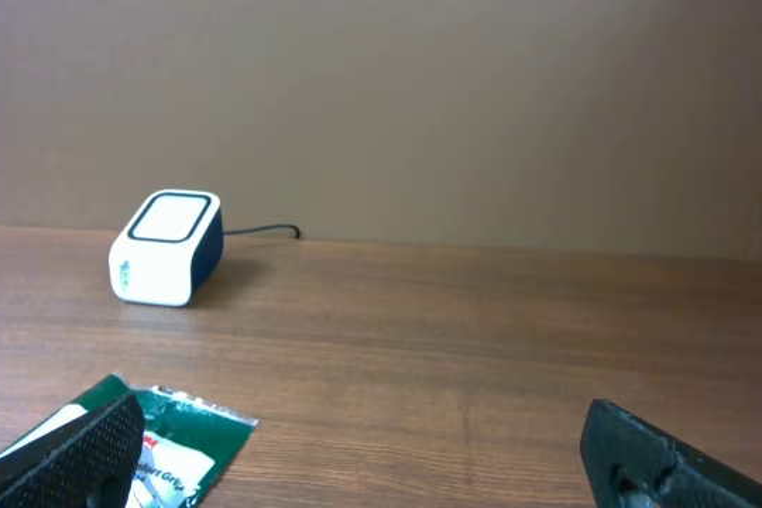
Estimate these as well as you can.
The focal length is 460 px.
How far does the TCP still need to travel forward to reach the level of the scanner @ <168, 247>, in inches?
13.7 in
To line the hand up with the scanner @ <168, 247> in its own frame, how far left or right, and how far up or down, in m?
Left: 0.198 m, then down: 0.116 m
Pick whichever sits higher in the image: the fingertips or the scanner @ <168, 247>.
The scanner @ <168, 247>
